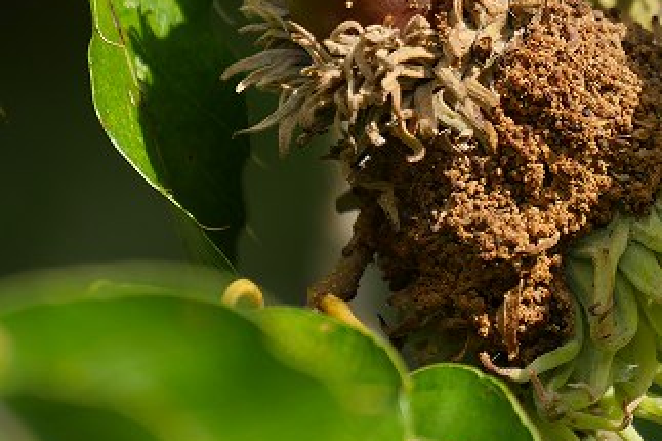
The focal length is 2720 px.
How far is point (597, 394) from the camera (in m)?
0.225
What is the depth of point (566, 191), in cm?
22.9
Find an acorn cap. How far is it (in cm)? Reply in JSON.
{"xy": [431, 39], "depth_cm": 22.7}
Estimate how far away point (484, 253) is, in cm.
22.6
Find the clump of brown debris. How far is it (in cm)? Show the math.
Pixel: (523, 187)
Edge pixels: (400, 335), (646, 31)
Span in pixels = √((646 - 400)² + (335 - 31)²) = 391 px
Actual span ≈ 3.3 cm
Depth = focal length · actual span / span in pixels = 2720 · 3.3 / 391 = 23.0 cm
